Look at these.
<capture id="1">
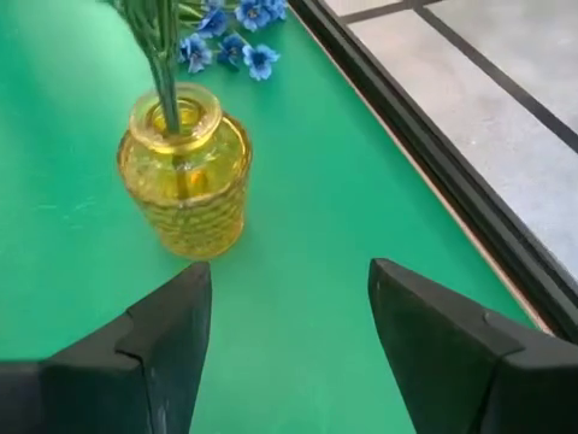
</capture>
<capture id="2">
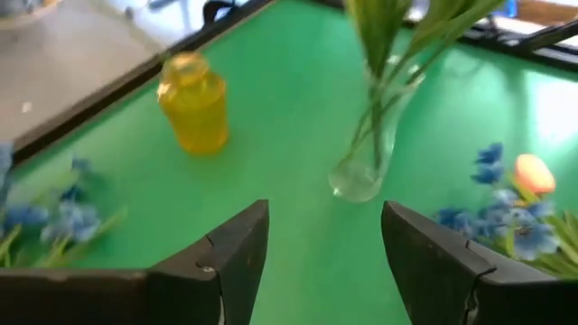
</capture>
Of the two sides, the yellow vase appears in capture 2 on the left.
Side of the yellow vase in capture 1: left.
